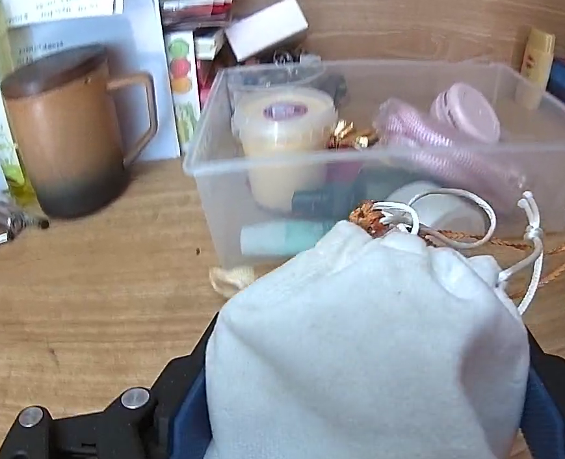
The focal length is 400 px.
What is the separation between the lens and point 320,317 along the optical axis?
9.4 cm

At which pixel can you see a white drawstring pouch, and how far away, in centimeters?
(369, 379), 8.2 centimeters

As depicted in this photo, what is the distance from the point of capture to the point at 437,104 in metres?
0.284

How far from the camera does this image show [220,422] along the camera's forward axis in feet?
0.275

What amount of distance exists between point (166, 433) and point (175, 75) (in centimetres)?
30.2

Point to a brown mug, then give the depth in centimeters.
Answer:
(70, 125), 24.7 centimeters

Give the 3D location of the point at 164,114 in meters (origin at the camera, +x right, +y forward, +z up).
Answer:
(-0.105, 0.328, 0.097)

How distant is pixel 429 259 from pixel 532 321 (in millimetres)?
136

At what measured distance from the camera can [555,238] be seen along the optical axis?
232 millimetres

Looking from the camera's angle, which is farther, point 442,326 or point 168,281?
point 168,281

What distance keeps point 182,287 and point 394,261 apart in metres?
0.161

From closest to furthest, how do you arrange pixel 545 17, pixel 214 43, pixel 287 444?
pixel 287 444, pixel 214 43, pixel 545 17

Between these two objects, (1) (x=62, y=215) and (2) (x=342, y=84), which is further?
(2) (x=342, y=84)

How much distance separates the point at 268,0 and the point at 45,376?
15.40 inches

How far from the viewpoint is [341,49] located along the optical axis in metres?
0.412

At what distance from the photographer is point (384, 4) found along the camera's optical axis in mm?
380

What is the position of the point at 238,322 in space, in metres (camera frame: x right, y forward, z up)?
(-0.011, 0.097, -0.023)

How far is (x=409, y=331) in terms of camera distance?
0.285ft

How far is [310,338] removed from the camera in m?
0.091
